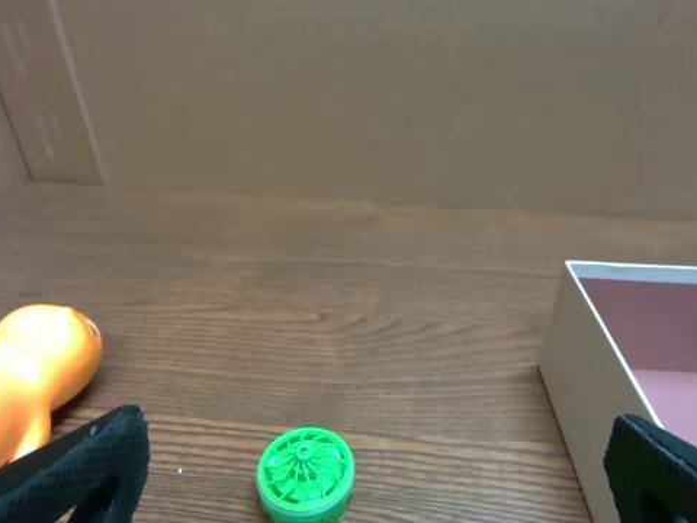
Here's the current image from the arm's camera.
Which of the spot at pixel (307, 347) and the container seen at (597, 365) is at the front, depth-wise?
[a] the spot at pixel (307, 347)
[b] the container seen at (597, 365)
[b] the container seen at (597, 365)
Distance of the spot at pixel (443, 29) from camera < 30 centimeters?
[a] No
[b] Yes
[a] No
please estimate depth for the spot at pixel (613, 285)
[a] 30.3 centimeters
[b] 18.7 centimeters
[a] 30.3 centimeters
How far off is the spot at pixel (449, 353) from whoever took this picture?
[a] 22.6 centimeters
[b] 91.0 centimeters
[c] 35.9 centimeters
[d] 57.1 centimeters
[c] 35.9 centimeters
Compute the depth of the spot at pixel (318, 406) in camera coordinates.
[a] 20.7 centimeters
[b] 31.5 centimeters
[b] 31.5 centimeters
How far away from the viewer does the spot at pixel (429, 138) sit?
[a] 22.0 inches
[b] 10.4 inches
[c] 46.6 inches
[a] 22.0 inches
